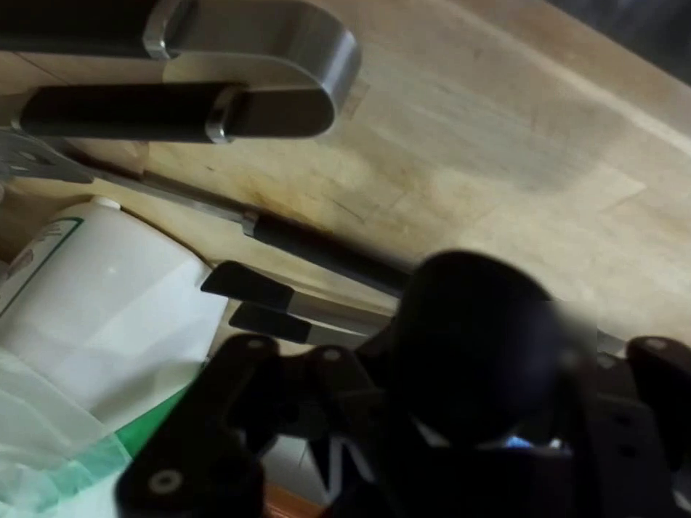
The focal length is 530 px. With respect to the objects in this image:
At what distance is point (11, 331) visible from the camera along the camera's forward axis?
0.335m

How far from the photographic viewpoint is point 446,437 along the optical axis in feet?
0.425

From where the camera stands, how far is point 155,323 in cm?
39.1

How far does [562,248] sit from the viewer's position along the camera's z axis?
25.2 cm

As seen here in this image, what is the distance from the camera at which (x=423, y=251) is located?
0.296m

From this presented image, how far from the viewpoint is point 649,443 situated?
89mm

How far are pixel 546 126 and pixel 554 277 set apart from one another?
0.340ft

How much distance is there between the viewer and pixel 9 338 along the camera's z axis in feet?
1.090

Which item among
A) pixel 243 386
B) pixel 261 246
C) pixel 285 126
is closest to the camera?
pixel 243 386

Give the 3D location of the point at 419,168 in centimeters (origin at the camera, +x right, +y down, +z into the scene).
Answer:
(3.3, -4.0, 23.9)

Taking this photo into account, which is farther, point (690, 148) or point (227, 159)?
point (227, 159)

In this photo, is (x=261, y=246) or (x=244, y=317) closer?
(x=261, y=246)

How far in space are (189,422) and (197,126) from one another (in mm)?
163

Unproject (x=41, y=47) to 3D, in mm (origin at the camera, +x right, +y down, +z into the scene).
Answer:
(-127, -89, 216)

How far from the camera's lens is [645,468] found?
81 millimetres

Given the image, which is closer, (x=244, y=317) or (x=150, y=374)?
(x=150, y=374)

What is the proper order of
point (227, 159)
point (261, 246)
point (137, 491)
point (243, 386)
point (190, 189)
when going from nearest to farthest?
point (137, 491), point (243, 386), point (227, 159), point (190, 189), point (261, 246)

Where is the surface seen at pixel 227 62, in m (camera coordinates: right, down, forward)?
(-0.050, -0.083, 0.223)

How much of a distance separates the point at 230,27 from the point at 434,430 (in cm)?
14.9

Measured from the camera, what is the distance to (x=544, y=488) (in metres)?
0.087

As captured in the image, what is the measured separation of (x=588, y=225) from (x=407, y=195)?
0.260 ft

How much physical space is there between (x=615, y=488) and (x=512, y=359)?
0.054 metres

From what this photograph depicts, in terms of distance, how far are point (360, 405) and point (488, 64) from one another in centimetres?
13.1
